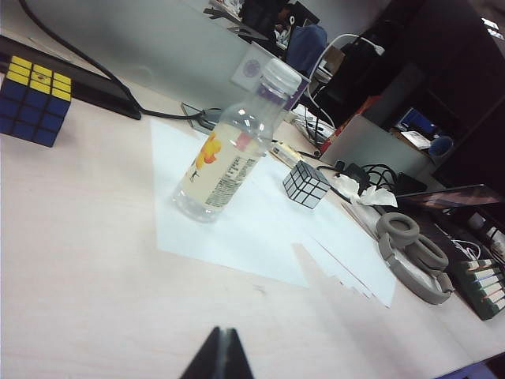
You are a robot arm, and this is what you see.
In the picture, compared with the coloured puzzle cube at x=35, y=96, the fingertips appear lower.
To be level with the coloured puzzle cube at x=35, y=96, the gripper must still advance 28 cm.
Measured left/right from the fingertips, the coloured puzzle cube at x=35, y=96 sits 21 cm left.
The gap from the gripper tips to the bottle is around 30 cm.
